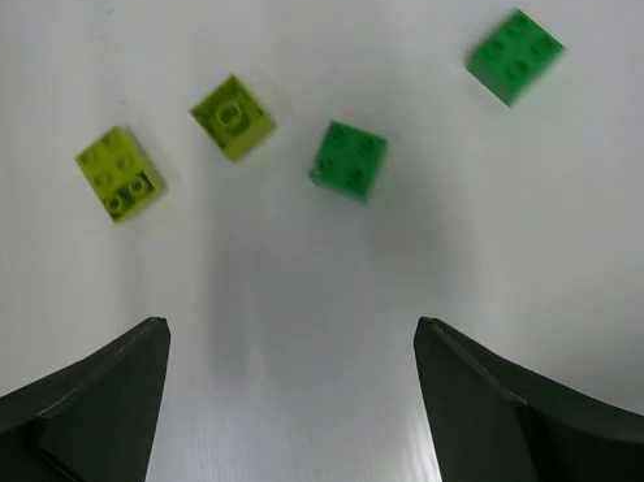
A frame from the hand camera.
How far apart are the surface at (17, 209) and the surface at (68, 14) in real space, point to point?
12.7 centimeters
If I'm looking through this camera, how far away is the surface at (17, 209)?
30.6 centimeters
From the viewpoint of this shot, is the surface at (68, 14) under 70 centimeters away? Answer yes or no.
yes
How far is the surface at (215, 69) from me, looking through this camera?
29.9 centimeters
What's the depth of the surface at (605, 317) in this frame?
25.2 centimeters
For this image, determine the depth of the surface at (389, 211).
27.3 centimeters
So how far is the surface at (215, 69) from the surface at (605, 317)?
24.7 centimeters
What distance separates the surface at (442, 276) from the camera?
26.5 centimeters
